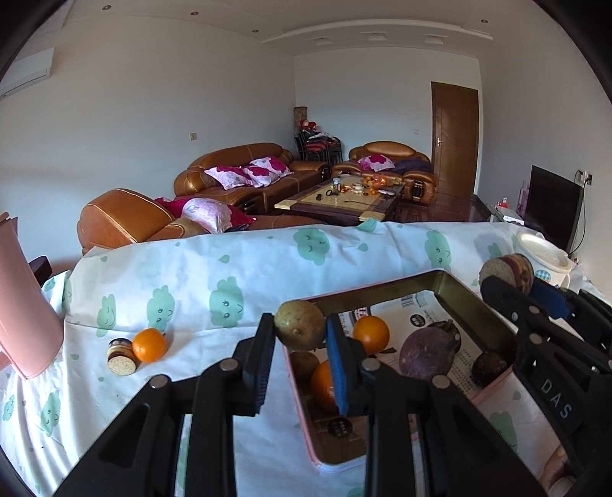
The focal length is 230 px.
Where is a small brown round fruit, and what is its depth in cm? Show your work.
Location: (298, 320)
Edges: (297, 300), (301, 350)
Size in pixels = √((301 − 297)² + (350 − 300)²) = 50 px
Real size ≈ 2.4 cm
Distance = focal length × real size ÷ size in pixels = 230 × 2.4 ÷ 50 = 11.0 cm
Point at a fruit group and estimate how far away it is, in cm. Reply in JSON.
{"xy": [321, 384], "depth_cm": 15.1}
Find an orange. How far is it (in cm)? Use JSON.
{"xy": [370, 330], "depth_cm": 19.6}
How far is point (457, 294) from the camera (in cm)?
22.1
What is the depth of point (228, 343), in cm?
22.5
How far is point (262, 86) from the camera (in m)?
3.014
